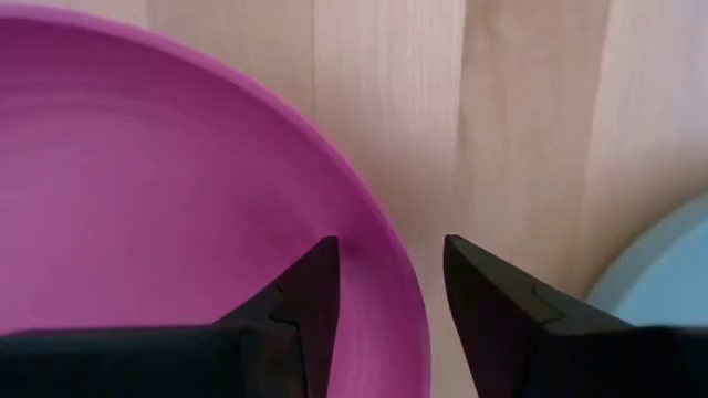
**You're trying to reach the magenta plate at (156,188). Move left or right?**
left

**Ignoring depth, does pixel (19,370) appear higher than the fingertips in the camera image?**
nope

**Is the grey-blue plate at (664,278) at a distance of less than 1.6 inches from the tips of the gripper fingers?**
nope

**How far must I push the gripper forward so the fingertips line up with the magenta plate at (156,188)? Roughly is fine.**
1 centimetre

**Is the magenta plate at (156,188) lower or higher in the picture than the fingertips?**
higher

